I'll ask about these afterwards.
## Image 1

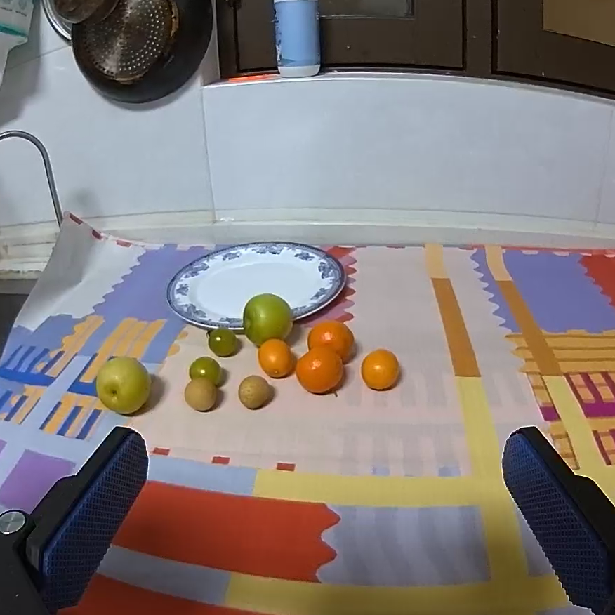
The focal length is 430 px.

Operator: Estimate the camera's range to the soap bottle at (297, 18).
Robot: Around 48.1cm.
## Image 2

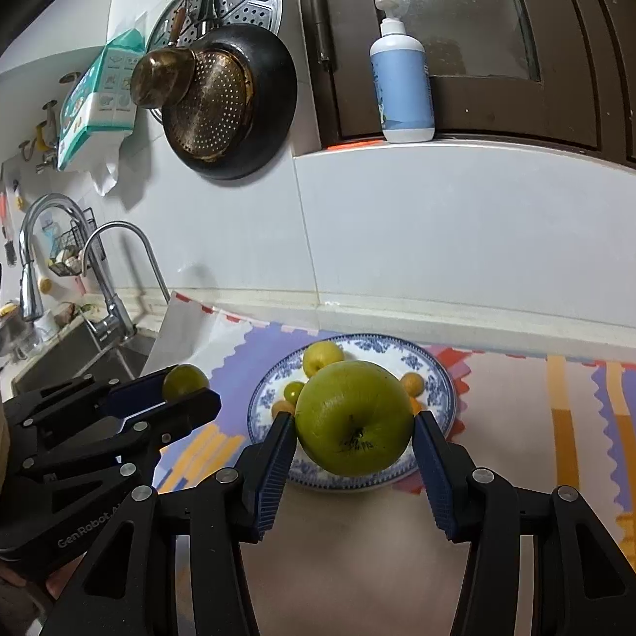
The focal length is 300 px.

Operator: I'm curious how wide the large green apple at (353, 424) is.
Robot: Around 4.5cm.
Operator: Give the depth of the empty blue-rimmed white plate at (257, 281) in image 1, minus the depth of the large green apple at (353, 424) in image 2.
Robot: 44.2cm.
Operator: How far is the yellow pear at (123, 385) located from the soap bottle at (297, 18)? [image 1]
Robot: Around 48.4cm.
